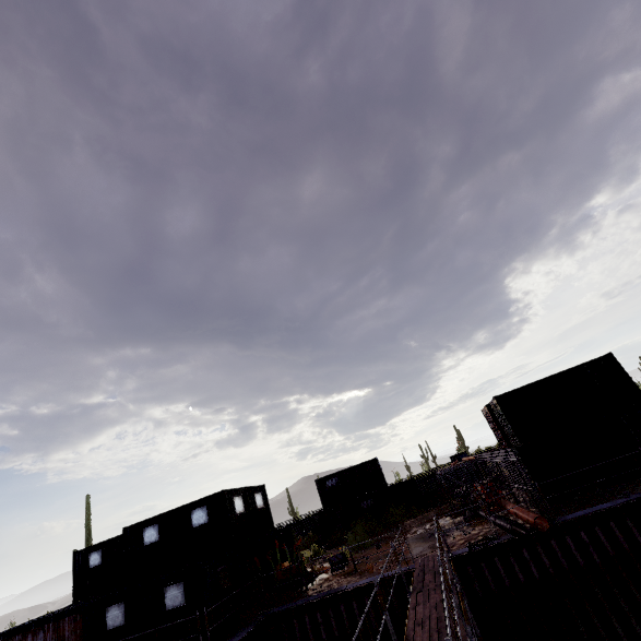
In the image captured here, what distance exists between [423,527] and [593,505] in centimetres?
1101

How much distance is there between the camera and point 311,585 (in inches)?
630

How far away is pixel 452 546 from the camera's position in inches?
567

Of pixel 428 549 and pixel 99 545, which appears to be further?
pixel 99 545

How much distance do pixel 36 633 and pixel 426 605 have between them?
55.6 feet

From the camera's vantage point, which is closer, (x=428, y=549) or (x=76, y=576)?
(x=428, y=549)

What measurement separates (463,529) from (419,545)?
2.29m

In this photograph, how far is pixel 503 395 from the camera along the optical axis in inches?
754

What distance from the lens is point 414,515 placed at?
90.2ft

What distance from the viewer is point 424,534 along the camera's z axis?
62.3ft

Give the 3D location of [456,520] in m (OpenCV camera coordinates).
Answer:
(7.70, 11.41, 19.83)

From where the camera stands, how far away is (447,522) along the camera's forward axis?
20232 millimetres

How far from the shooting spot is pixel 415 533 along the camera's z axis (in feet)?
70.1

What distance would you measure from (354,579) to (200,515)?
7.80m

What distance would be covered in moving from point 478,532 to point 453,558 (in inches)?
102

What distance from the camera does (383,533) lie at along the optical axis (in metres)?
25.2

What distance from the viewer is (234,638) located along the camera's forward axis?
12291mm

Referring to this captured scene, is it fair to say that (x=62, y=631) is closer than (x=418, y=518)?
Yes

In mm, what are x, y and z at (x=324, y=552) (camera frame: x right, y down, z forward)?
(282, 17267, 25547)

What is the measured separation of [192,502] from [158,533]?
227 centimetres

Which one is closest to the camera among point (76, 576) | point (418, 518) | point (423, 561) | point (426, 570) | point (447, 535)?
point (426, 570)

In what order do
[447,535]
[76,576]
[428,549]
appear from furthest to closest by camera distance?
[76,576]
[447,535]
[428,549]

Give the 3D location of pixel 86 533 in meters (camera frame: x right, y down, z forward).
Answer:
(-19.21, 17.59, 27.65)
